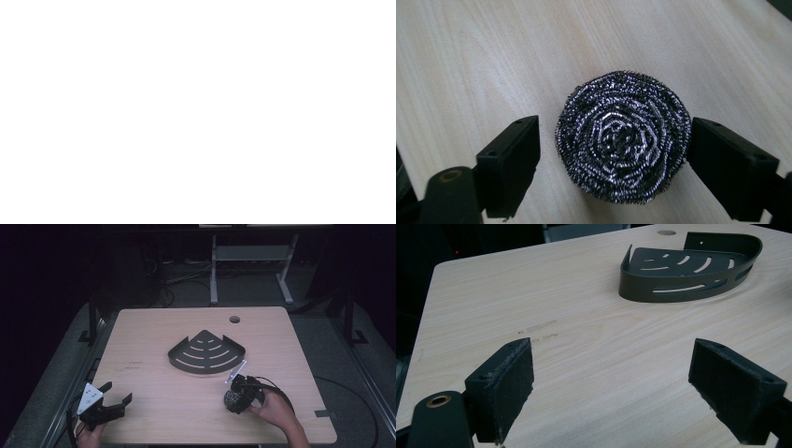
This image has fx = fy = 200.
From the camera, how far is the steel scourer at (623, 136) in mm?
85 millimeters
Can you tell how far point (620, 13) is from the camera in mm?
125 millimeters
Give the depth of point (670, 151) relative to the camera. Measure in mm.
86 millimeters
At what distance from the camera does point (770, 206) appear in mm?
64 millimeters
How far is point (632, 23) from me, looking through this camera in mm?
124 millimeters
